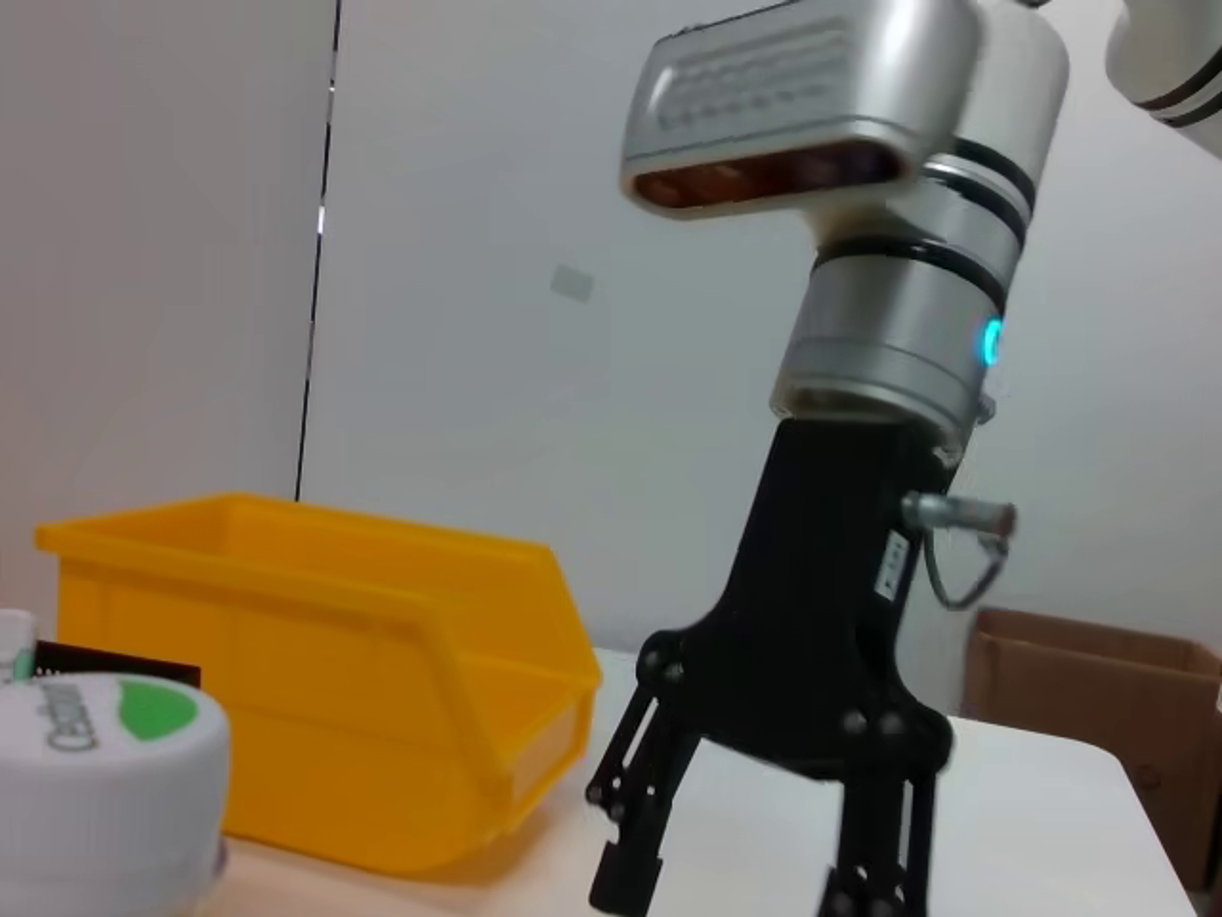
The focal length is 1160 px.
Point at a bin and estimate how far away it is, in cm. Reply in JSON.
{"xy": [401, 669], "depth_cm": 45.4}
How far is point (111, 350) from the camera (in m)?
0.67
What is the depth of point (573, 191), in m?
0.85
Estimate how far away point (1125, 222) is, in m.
2.57
